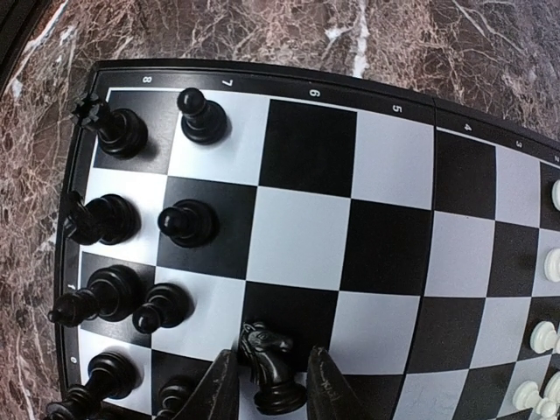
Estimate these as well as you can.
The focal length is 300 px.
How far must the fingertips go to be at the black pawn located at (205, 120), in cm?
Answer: 8.3 cm
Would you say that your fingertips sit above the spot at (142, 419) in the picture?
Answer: yes
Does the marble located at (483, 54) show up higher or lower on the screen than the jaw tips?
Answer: higher
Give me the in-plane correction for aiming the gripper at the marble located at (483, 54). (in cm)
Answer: 11.5 cm to the right and 11.2 cm up
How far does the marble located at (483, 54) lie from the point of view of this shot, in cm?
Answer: 12.1 cm
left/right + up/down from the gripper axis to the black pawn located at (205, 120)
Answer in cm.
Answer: 2.1 cm to the left and 7.4 cm up
